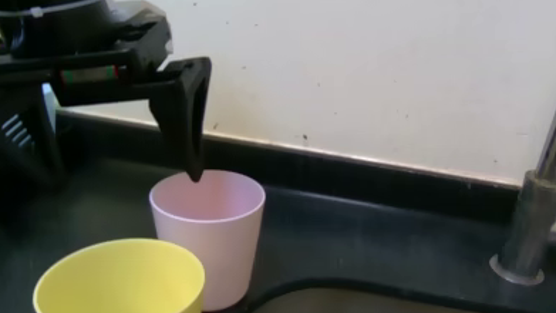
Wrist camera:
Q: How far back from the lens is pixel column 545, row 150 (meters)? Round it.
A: I'd estimate 0.36 m.
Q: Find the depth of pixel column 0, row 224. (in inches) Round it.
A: About 16 in.
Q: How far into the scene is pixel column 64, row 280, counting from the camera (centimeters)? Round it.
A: Approximately 25 cm.
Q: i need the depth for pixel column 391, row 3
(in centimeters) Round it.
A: It's about 45 cm away.
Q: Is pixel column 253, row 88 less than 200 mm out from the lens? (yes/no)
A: No
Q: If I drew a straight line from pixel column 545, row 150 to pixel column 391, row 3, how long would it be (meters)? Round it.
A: Roughly 0.20 m.
